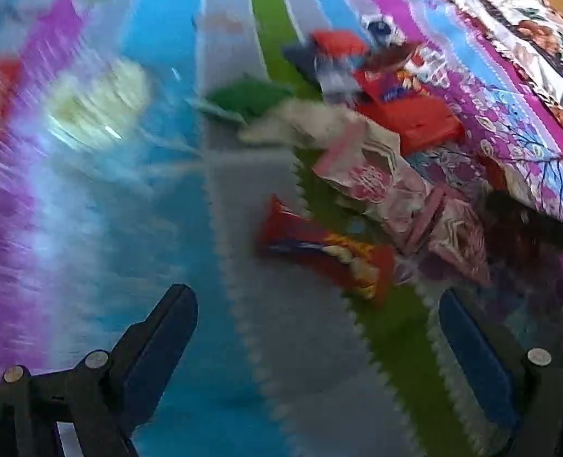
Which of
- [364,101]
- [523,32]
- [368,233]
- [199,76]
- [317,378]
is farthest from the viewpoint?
[523,32]

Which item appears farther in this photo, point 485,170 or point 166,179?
point 485,170

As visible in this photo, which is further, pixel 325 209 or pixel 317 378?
pixel 325 209

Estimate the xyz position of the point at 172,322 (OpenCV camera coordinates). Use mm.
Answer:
(-34, 29, 97)

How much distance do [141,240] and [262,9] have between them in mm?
293

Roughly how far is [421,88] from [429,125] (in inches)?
2.70

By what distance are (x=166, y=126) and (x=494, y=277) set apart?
267mm

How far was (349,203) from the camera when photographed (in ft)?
0.73

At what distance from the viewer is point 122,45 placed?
0.798 feet

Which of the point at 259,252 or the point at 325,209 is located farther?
the point at 325,209

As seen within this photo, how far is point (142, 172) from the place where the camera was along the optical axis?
0.646 ft

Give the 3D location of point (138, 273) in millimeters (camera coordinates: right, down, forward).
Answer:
(-77, 25, 170)

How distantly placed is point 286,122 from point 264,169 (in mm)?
41

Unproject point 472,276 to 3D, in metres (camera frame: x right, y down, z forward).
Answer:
(0.128, 0.035, 0.201)

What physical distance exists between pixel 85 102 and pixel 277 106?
5.52 inches

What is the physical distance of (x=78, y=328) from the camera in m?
0.15

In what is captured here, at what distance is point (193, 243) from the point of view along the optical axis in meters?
0.19

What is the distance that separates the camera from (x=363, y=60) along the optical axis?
1.002ft

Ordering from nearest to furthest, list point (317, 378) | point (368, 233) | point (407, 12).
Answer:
1. point (317, 378)
2. point (368, 233)
3. point (407, 12)

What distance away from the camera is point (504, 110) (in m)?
0.35

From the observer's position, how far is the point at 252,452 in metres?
0.14

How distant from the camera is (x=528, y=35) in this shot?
0.45 meters

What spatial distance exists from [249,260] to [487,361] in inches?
5.47
